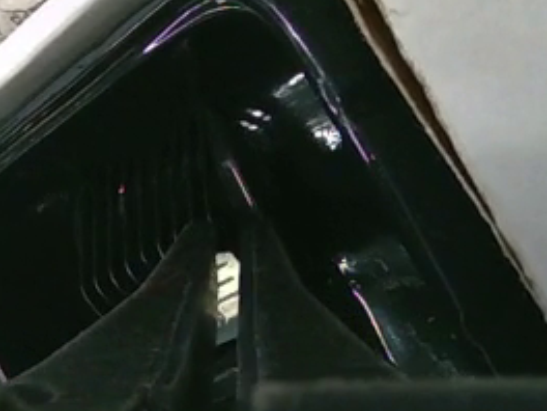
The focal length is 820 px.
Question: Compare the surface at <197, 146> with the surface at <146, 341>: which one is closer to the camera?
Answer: the surface at <146, 341>

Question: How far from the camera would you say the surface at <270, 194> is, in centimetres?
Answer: ~12.6 centimetres

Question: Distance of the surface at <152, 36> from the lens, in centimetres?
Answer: ~12.0 centimetres

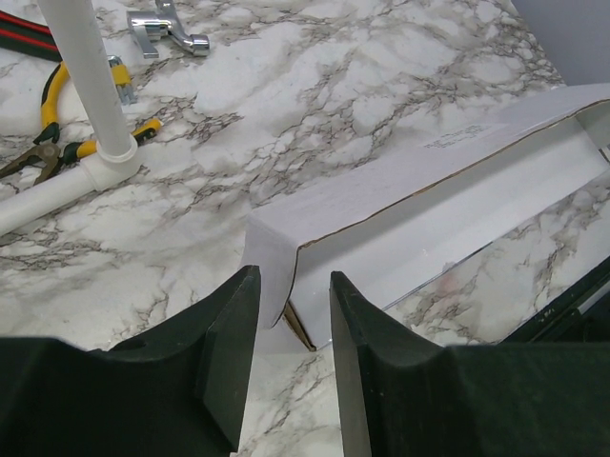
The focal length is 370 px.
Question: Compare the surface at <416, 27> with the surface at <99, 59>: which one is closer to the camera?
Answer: the surface at <99, 59>

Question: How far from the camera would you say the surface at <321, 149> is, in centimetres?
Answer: ~45.1 centimetres

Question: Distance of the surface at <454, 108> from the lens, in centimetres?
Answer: ~53.5 centimetres

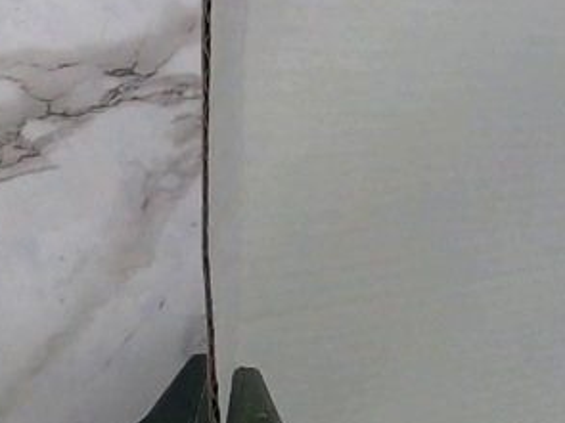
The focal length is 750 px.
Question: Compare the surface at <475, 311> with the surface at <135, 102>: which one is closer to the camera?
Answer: the surface at <475, 311>

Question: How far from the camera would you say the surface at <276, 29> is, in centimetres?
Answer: ~15.8 centimetres

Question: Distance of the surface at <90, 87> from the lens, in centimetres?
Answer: ~34.3 centimetres

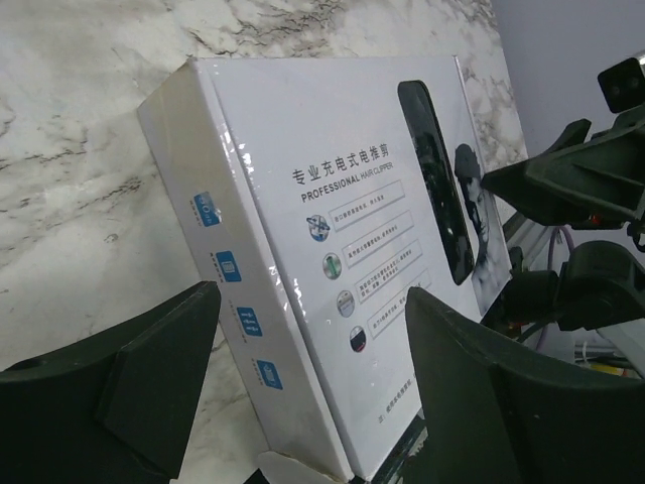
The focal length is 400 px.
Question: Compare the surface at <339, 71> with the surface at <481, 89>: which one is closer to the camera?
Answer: the surface at <339, 71>

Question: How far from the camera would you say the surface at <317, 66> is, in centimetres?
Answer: ~20.6 centimetres

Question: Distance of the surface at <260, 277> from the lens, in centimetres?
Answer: ~17.6 centimetres

